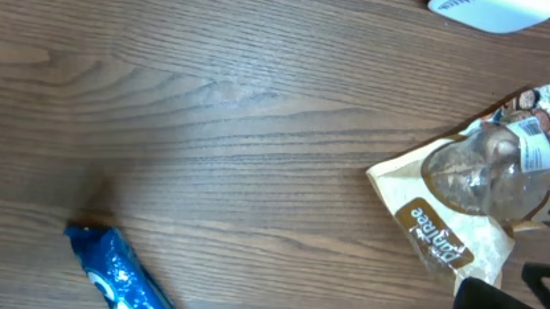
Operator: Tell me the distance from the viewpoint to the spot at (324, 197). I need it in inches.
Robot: Roughly 15.7 in.
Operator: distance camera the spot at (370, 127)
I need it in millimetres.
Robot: I'd say 404 mm.
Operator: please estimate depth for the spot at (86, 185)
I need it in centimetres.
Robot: That's 33.5 cm.
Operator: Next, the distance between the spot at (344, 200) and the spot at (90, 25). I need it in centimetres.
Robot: Best guess: 26.6 cm.
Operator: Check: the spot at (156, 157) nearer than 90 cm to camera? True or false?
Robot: True.
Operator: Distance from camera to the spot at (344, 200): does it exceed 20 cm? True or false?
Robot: True.
